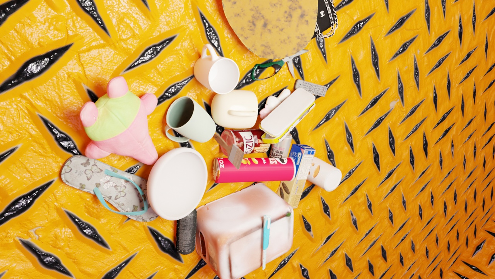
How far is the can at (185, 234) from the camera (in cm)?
95.6
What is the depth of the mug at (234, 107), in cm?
87.3
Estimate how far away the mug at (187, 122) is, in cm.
84.5
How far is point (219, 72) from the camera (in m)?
0.777
